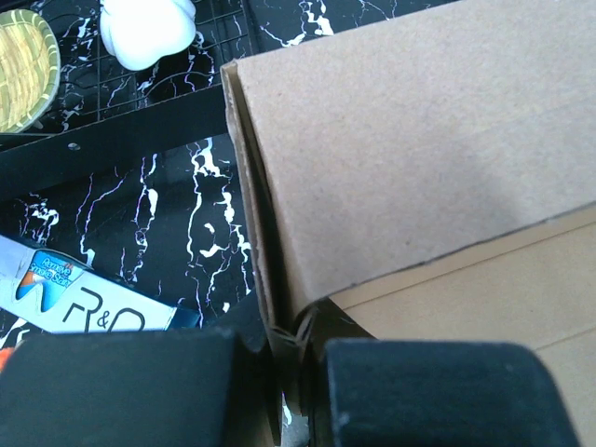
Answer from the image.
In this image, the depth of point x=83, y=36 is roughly forty-two centimetres.
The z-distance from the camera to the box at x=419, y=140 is eight centimetres.
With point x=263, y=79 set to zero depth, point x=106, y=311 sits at fifteen centimetres.
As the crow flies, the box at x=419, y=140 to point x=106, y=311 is twenty-four centimetres.
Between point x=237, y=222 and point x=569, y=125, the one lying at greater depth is point x=237, y=222.
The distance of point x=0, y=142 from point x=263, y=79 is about twenty-seven centimetres.
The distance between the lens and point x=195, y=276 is twenty-eight centimetres.
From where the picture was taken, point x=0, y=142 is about twenty-seven centimetres away.
